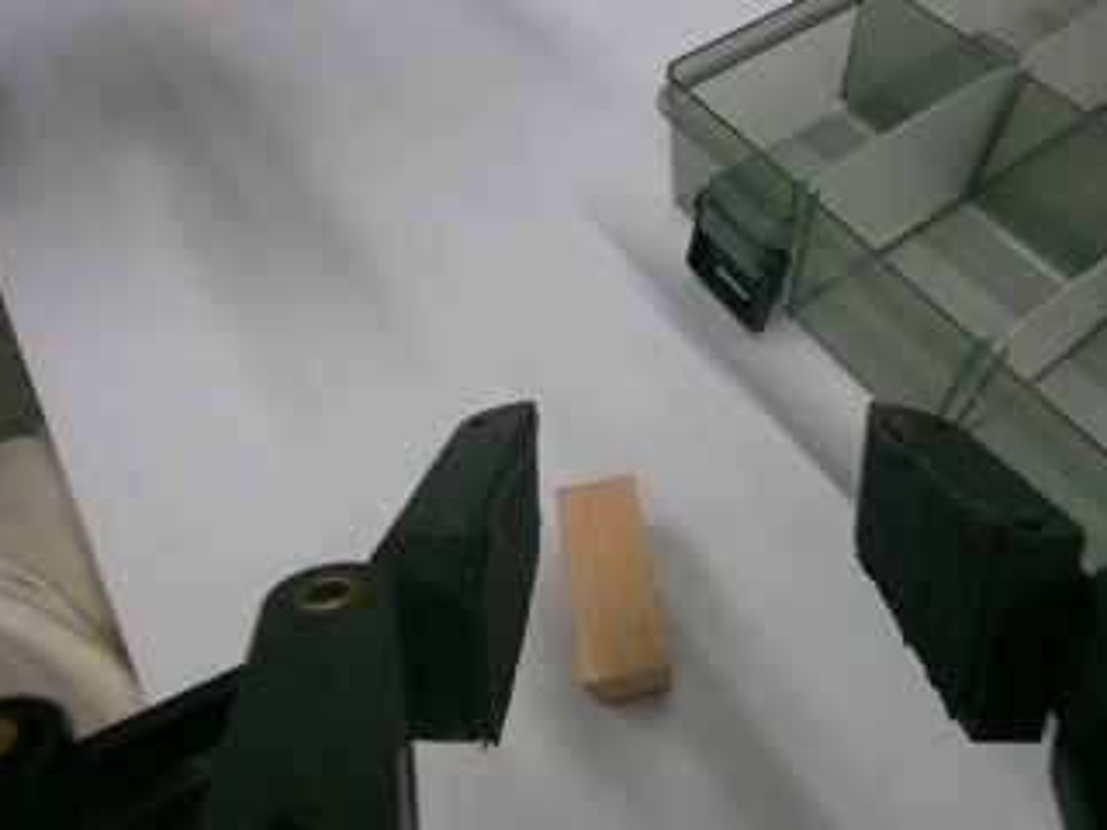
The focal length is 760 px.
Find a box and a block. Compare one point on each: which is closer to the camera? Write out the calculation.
Box: pixel (1084, 223), depth ≈ 17.5 cm
Block: pixel (610, 586), depth ≈ 13.0 cm
Comparison: 13.0 < 17.5
Closer: block
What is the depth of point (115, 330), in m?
0.193
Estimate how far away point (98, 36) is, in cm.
25.7
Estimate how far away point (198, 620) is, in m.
0.154
